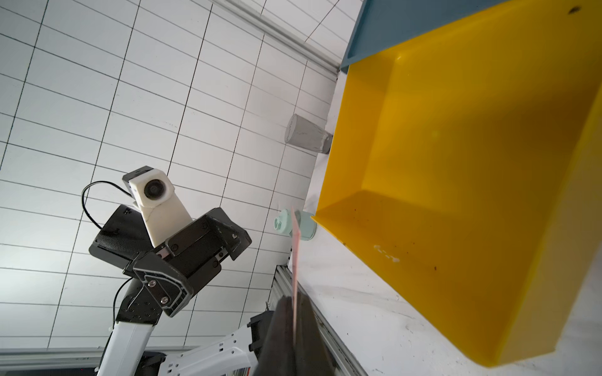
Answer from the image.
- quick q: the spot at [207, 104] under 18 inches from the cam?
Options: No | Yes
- No
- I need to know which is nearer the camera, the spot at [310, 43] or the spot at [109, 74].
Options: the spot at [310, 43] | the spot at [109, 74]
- the spot at [109, 74]
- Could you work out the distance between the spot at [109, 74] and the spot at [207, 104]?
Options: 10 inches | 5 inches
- 10 inches
